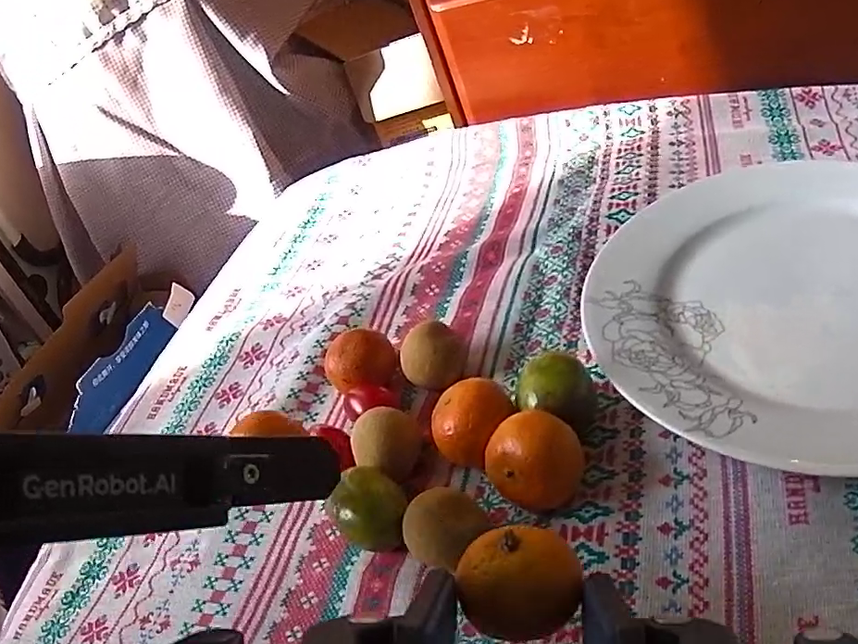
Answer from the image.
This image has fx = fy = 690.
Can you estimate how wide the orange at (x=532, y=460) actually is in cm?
3.2

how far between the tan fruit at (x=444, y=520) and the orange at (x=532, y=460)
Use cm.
3.3

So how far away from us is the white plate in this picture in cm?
25.3

